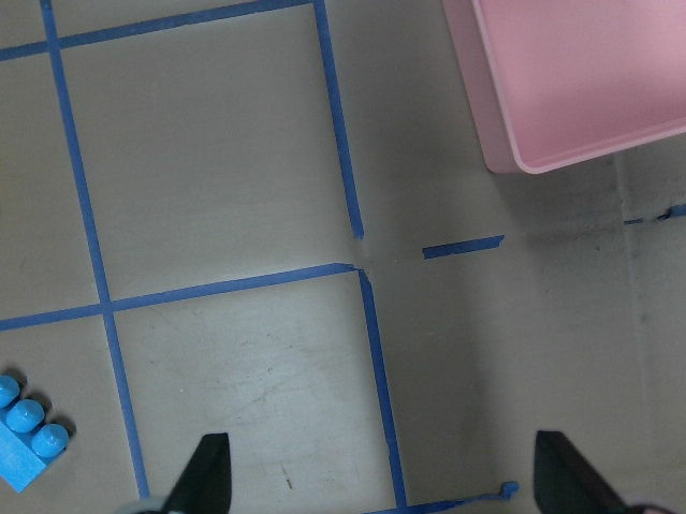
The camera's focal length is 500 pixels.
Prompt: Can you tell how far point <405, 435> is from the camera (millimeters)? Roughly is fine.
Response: 465 millimetres

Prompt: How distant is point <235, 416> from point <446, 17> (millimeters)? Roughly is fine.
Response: 409 millimetres

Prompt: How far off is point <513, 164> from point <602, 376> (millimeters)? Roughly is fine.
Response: 234 millimetres

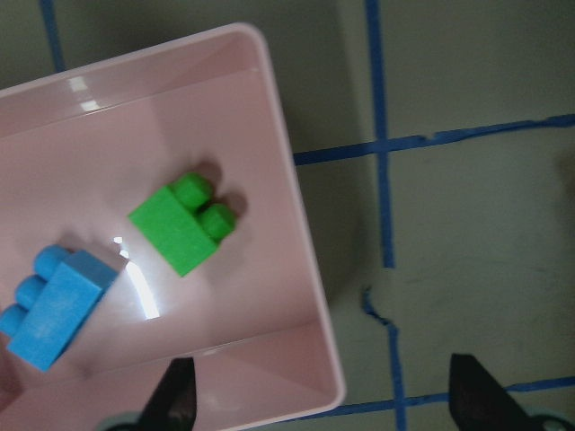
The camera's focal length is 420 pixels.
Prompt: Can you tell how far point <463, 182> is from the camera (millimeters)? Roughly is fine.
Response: 341 millimetres

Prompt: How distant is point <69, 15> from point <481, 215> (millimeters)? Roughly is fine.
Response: 359 millimetres

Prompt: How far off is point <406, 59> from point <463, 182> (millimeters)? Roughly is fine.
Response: 108 millimetres

